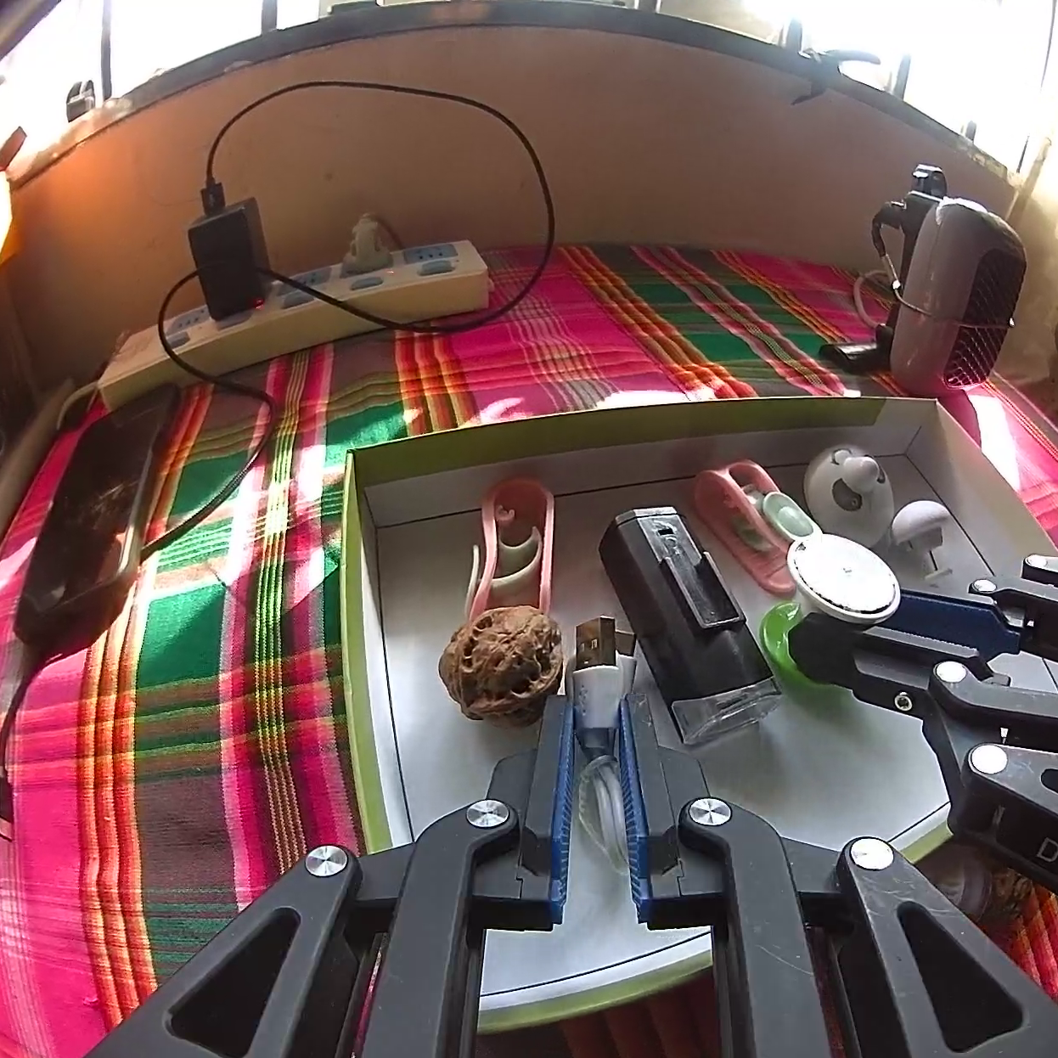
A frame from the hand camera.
Q: How much is the width of the walnut, in centimetres? Write numbers in words.
A: three centimetres
Q: Pick the nearer of the walnut and the power strip.
A: the walnut
Q: how far is it the walnut @ [500, 665] to the pink clip @ [722, 500]
Measure in centimetres. Write numbers in words.
A: nine centimetres
Q: depth of the pink clip @ [722, 500]
Measure in centimetres. Write numbers in words.
A: sixteen centimetres
